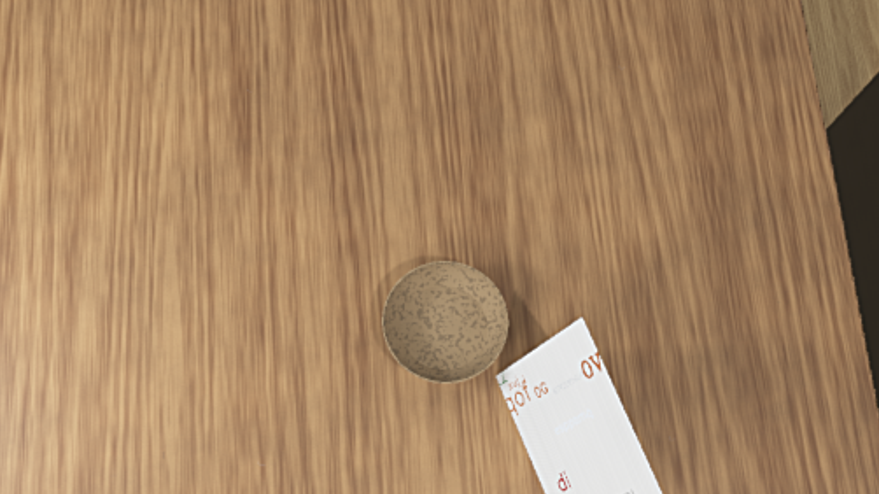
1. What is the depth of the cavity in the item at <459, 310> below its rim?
Approx. 0.7 inches
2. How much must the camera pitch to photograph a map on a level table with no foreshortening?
Approx. 19°
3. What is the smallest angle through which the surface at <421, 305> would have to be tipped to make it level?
Approx. 1°
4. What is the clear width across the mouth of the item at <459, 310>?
Approx. 3.5 inches
